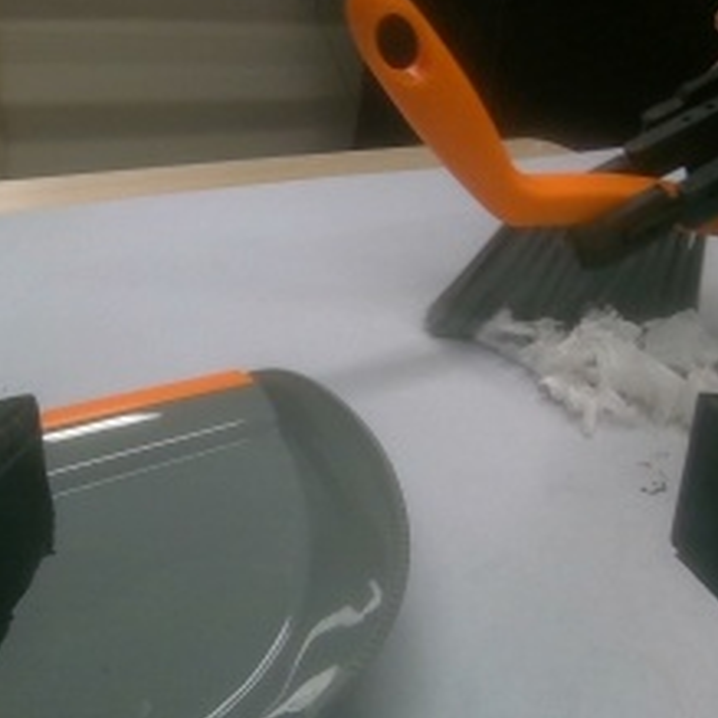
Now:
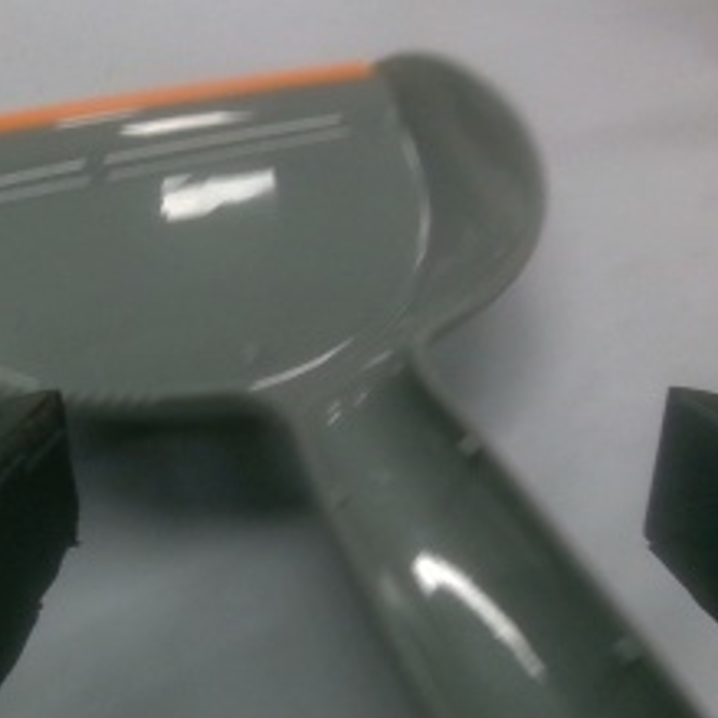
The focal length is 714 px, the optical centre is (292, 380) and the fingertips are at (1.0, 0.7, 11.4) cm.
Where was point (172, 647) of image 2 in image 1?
out of view
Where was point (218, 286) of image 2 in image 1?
[138, 621]
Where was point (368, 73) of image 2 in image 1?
[248, 379]
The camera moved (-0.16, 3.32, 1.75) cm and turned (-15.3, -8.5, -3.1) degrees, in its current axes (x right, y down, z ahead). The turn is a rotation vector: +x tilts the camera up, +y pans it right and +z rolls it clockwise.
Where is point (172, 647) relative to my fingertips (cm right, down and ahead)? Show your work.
Same point in image 1: out of view, so can't triangulate
Estimated depth: about 12.2 cm
Right of the camera = (x - centre x) * depth / focal length = (172 - 292) * 12.2 / 714 = -2.1 cm
Down from the camera = (y - centre y) * depth / focal length = (647 - 380) * 12.2 / 714 = 4.6 cm
From the fingertips = (right, down, depth) - fingertips = (-2.1, 4.6, 12.2) - (1.0, 0.7, 11.4) = (-3.1, 3.9, 0.8) cm
Between the fingers? no
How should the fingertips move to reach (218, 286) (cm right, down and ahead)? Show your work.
Same point in image 1: (138, 621)
Lens distortion: small
Without the rotation = (138, 621) rotated by (15.3, 8.5, 3.1) degrees = (245, 414)
Disparity in y = 414 - 286 = 128 px
Pixels from centre = 414 - 380 = 34 px
Depth = (focal length * move down - pixels from centre * move ahead) / disparity = (714 * 3.32 - 34 * 1.75) / 128 = (2370.48 - 59.5) / 128 = 2310.98 / 128 = 18.1 cm
Right of the camera = (x - centre x) * depth / focal length = (218 - 292) * 18.1 / 714 = -1.9 cm
Down from the camera = (y - centre y) * depth / focal length = (286 - 380) * 18.1 / 714 = -2.4 cm
From the fingertips = (right, down, depth) - fingertips = (-1.9, -2.4, 18.1) - (1.0, 0.7, 11.4) = (-2.9, -3.1, 6.7) cm
Between the fingers? no
